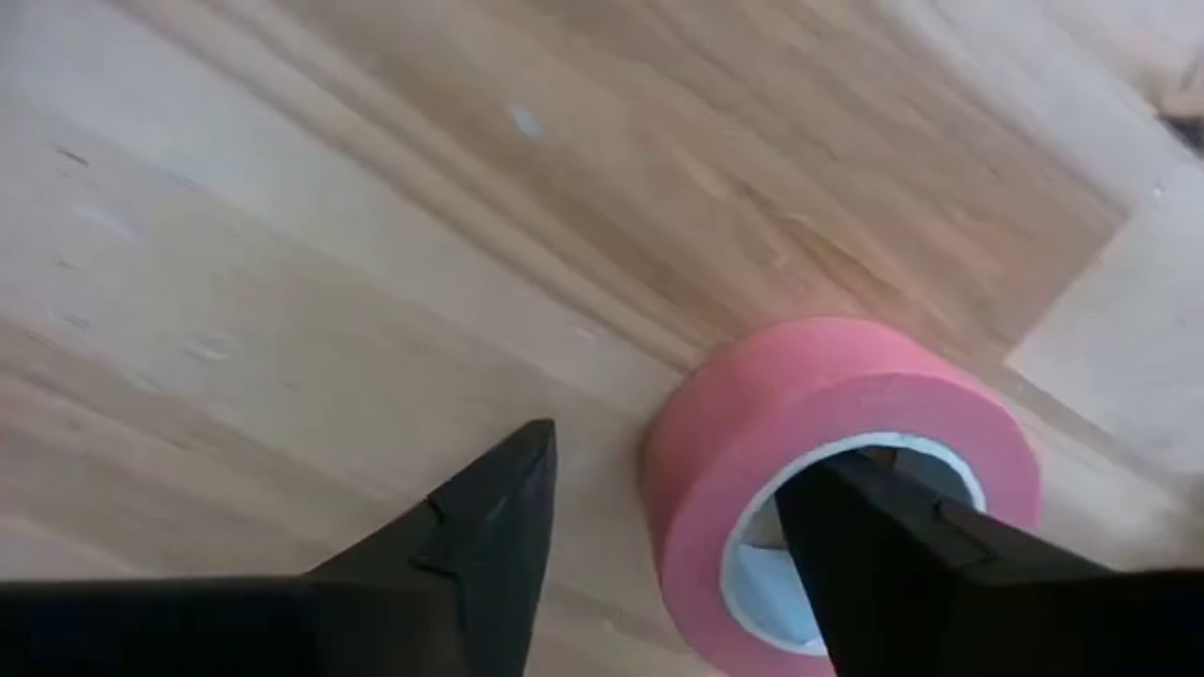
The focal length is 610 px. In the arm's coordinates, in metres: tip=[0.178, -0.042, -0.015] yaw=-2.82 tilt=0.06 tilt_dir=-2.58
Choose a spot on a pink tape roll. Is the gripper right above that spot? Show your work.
Pink tape roll: at (824, 384)
Spot straight below the gripper: (672, 443)
Gap right in the picture: about 0.021 m
Gap up in the picture: about 0.017 m
Picture right, in the arm's axes = (cos(yaw), sin(yaw)) = (cos(-2.82), sin(-2.82)) = (-0.949, -0.316)
Picture up, in the arm's axes = (-sin(yaw), cos(yaw)) = (0.316, -0.949)
Move = gap right * picture right + gap up * picture up = 0.021 * (-0.949, -0.316) + 0.017 * (0.316, -0.949) = (-0.015, -0.023) m
Goal = tip + move = (0.178, -0.042) + (-0.015, -0.023) = (0.163, -0.065) m
Length of the move = sqrt((-0.015)^2 + (-0.023)^2) = 0.027 m
Lined up (within 0.02 m)? 0.027 >= 0.02, so no
